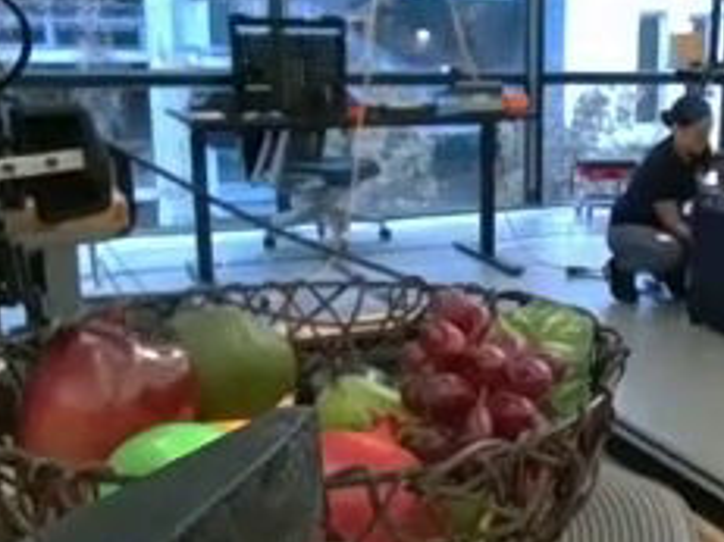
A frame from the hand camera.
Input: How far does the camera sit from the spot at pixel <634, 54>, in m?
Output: The picture puts the spot at pixel <634, 54> at a depth of 5.17 m.
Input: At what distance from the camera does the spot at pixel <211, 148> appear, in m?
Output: The camera is separated from the spot at pixel <211, 148> by 4.64 m.
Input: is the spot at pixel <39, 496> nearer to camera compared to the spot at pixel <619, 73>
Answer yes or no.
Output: Yes
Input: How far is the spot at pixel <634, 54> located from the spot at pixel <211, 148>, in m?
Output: The distance separating the spot at pixel <634, 54> and the spot at pixel <211, 148> is roughly 2.18 m.
